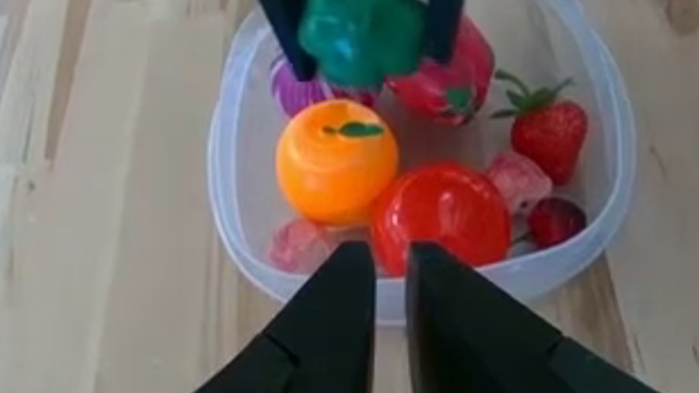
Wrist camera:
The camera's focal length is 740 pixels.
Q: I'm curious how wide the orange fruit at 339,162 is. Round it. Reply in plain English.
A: The span of the orange fruit at 339,162 from edge to edge is 0.05 m.
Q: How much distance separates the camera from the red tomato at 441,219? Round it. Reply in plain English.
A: The z-distance from the camera to the red tomato at 441,219 is 0.28 m.
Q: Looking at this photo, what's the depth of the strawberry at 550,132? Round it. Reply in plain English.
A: Seen from the camera, the strawberry at 550,132 lies at a depth of 0.30 m.
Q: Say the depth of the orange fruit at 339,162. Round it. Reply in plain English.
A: The distance from the camera to the orange fruit at 339,162 is 0.29 m.
